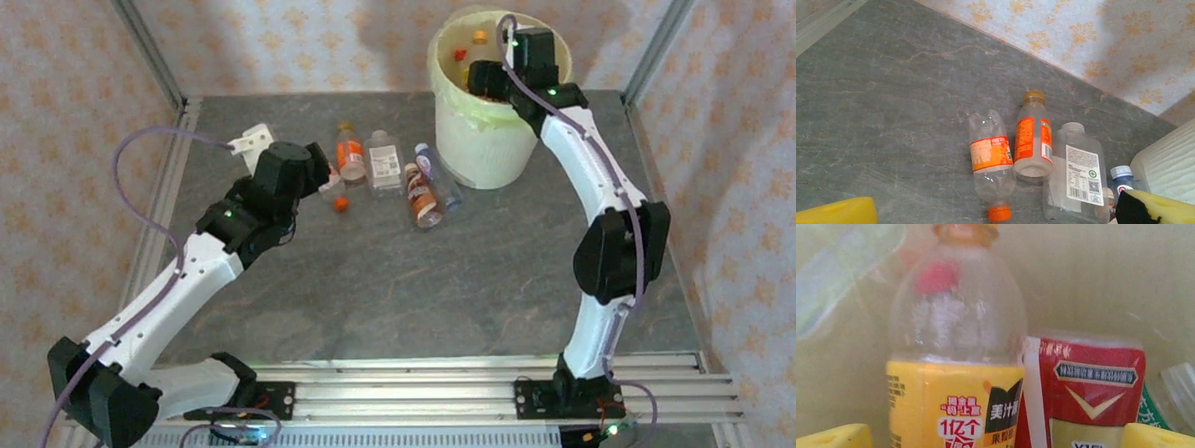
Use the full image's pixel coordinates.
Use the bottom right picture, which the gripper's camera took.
The approach-axis offset between the TCP and the yellow-labelled bottle seen at 954,403 is 2.0 cm.
Horizontally, the yellow-labelled bottle seen at 954,403 is offset from the gripper to the left.
The approach depth from the fingertips to the white-capped bottle seen at 1187,396 is about 8.4 cm.
Looking down the gripper's axis, the fingertips are behind the drink carton seen at 1090,434 by 3.1 cm.
Measured left/right from the fingertips, the drink carton seen at 1090,434 sits 4.2 cm right.
